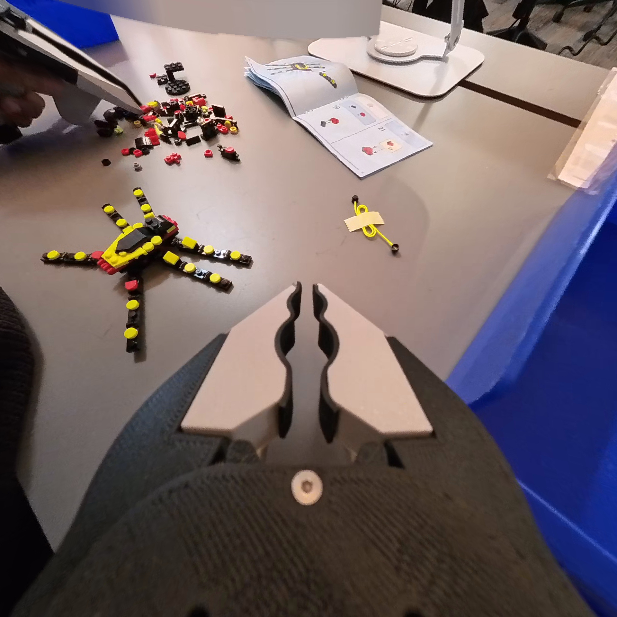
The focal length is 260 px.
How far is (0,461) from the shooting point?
14.9 centimetres

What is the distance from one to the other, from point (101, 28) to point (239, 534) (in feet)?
2.180

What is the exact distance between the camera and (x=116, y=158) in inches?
11.19

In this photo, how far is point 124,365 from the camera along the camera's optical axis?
0.592 ft

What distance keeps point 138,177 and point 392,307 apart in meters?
0.286

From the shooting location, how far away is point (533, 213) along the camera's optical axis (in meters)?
0.242

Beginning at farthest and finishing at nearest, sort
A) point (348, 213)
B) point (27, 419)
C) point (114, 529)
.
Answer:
point (348, 213), point (27, 419), point (114, 529)

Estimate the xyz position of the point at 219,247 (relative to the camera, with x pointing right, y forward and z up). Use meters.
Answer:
(-0.079, 0.228, 0.054)

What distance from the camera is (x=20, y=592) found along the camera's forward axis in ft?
0.428

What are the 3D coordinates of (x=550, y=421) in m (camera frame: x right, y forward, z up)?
(0.151, 0.161, -0.071)

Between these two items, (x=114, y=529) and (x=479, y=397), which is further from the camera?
(x=479, y=397)

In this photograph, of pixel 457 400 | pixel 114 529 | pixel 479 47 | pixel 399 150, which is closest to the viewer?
pixel 114 529

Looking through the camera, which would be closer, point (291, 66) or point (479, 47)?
point (291, 66)

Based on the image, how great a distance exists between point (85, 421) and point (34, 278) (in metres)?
0.136

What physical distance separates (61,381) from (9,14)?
0.343 metres

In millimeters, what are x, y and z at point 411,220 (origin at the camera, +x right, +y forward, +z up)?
(96, 240, 82)

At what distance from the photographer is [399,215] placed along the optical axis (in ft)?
0.799

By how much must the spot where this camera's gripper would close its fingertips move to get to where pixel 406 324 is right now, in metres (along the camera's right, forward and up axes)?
(0.073, 0.041, -0.026)

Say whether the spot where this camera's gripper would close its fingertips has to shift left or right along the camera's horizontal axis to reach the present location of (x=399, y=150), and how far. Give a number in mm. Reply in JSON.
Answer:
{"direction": "right", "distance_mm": 100}

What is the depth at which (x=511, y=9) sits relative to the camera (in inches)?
80.76

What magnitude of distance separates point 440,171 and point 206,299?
266mm

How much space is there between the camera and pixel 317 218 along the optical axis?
0.795ft

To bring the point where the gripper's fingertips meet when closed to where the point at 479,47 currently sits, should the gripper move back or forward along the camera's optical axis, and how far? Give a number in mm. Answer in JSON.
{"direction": "forward", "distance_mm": 245}

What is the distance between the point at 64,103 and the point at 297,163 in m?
0.255

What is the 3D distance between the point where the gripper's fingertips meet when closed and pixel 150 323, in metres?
0.129

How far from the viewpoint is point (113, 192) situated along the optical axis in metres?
0.260
